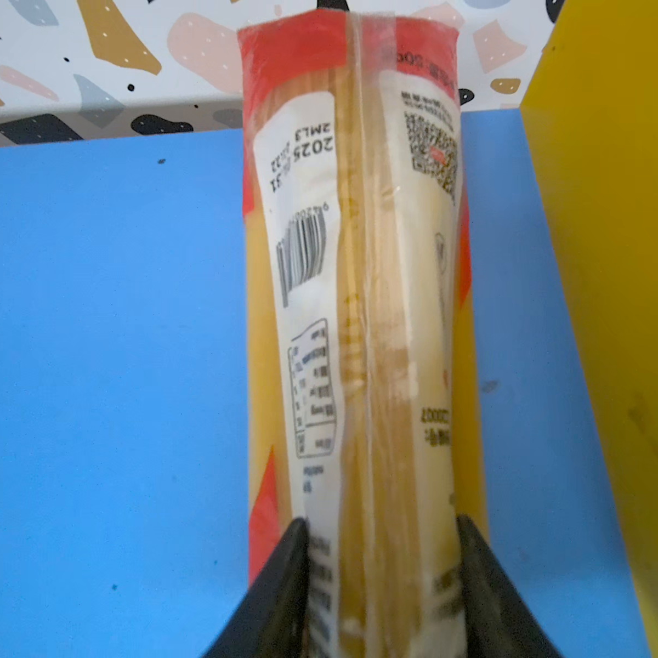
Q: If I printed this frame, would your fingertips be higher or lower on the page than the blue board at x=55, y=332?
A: Lower
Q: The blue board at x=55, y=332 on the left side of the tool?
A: Yep
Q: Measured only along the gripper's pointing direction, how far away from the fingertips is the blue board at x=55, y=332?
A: Roughly 4.9 centimeters
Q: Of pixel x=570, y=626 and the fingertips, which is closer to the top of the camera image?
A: The fingertips
